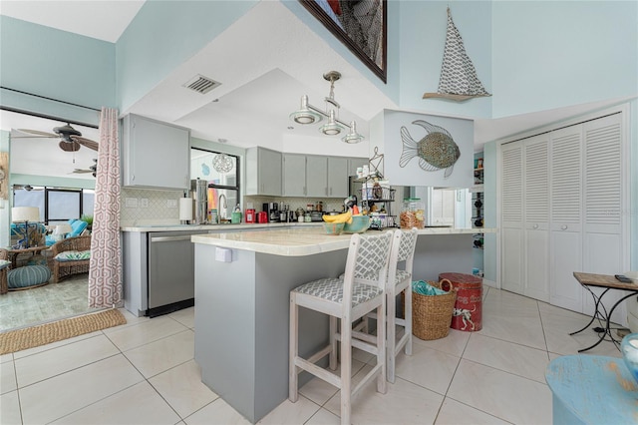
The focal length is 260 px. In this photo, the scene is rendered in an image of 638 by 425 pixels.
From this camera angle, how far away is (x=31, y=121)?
3.72 meters

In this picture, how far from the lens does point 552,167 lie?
3.24 metres

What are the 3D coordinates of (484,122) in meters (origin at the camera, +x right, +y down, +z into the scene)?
(2.03, -1.10, 3.16)

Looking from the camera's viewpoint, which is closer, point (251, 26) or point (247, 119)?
point (251, 26)

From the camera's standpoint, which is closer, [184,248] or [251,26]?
[251,26]

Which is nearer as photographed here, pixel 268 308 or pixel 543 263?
pixel 268 308

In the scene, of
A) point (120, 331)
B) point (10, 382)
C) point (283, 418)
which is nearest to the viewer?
point (283, 418)

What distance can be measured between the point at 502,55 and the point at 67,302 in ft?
19.6

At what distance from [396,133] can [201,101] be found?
84.3 inches

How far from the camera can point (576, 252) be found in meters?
3.03

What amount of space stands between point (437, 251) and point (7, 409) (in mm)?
3533

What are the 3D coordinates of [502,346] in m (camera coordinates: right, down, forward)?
(1.54, 1.12, 2.16)

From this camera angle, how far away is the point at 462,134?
10.2ft

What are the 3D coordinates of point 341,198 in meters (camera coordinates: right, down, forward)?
(0.46, -0.29, 5.25)

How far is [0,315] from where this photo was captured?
2.70 metres

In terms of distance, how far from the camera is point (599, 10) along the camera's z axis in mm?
2592

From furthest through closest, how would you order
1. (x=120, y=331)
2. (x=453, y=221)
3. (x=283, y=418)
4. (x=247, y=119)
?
(x=453, y=221), (x=247, y=119), (x=120, y=331), (x=283, y=418)

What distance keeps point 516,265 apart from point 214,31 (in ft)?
14.5

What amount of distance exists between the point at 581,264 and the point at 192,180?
16.7 ft

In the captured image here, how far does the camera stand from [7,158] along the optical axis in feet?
12.8

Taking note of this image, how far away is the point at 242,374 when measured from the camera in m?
1.42

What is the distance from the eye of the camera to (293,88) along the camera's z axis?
3.18m

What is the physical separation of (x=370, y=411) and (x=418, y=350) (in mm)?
842
